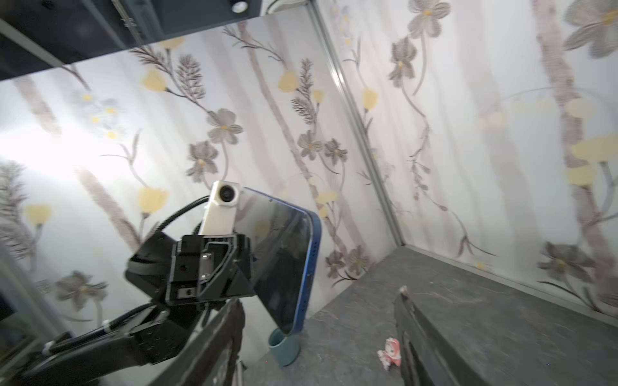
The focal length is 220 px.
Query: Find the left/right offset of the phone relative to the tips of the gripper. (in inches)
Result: Left by 0.9 inches
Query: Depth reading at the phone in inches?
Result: About 6.2 inches
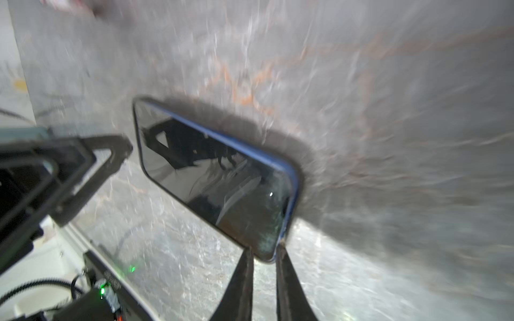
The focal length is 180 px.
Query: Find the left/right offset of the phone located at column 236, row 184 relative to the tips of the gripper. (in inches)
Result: Left by 0.7 inches
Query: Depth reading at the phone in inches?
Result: About 5.0 inches
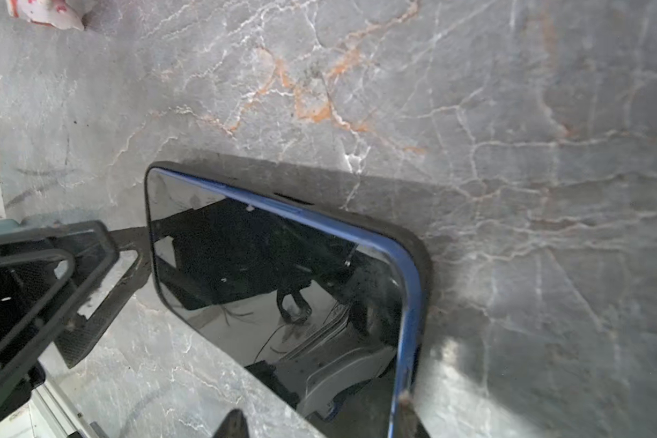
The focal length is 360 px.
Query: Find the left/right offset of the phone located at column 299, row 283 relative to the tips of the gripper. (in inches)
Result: Left by 0.2 inches
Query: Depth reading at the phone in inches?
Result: About 5.0 inches
